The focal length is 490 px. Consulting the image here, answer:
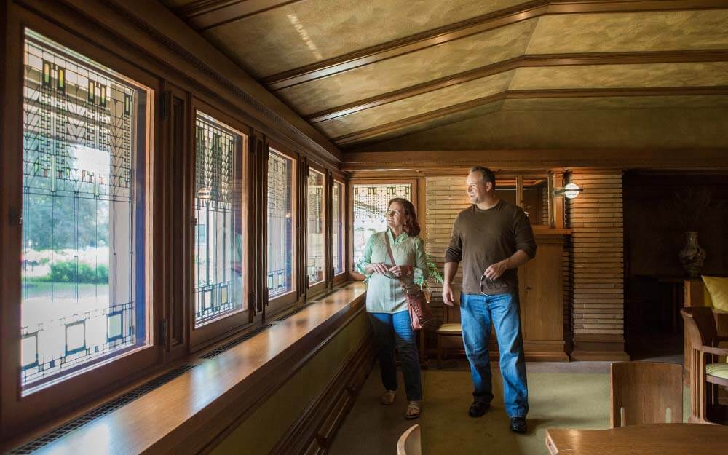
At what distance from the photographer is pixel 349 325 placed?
4328 millimetres

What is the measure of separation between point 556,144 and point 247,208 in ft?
13.8

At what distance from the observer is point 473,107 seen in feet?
17.4

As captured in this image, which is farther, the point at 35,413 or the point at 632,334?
the point at 632,334

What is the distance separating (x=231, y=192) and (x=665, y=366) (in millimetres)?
2263

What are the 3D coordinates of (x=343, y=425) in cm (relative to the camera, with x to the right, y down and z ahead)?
(-14, 142, 352)

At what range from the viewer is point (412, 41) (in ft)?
10.3

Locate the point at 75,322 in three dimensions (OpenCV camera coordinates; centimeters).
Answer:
(-93, 30, 157)

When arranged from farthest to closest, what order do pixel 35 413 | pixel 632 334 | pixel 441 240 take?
pixel 632 334 → pixel 441 240 → pixel 35 413

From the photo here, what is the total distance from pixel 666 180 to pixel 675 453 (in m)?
6.97

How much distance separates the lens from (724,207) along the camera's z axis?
8.05 m

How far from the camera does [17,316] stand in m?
1.31

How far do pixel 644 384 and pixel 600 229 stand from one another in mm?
3835

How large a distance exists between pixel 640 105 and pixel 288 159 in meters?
4.26

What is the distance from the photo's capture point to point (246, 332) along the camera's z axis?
2.81 meters

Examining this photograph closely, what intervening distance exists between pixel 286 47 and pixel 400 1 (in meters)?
0.66

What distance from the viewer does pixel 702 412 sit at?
10.8 feet

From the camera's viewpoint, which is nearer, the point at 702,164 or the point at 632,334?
the point at 702,164

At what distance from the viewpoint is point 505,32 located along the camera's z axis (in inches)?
138

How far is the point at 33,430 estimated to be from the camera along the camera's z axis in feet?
4.47

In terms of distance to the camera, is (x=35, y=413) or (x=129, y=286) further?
(x=129, y=286)

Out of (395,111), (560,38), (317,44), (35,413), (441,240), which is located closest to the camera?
(35,413)

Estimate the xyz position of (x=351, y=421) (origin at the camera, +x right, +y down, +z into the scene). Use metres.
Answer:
(-0.09, 1.43, 3.61)
